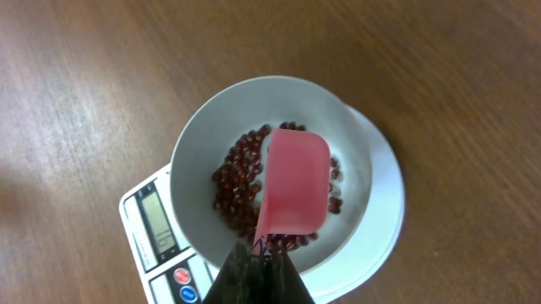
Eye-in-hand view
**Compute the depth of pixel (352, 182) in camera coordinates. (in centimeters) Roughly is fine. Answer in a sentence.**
The distance between the lens and pixel (352, 182) is 19 centimeters.

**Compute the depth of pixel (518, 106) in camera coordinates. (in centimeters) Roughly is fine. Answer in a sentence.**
The distance between the lens and pixel (518, 106) is 24 centimeters.

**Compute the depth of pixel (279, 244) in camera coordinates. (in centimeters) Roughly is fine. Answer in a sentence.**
The distance between the lens and pixel (279, 244) is 20 centimeters.

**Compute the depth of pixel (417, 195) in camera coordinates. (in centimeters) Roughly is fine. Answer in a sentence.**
The distance between the lens and pixel (417, 195) is 23 centimeters.

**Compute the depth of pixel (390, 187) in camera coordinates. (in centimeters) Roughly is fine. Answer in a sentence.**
The distance between the lens and pixel (390, 187) is 20 centimeters.

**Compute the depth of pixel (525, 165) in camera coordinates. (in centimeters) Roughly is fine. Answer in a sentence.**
The distance between the lens and pixel (525, 165) is 22 centimeters.

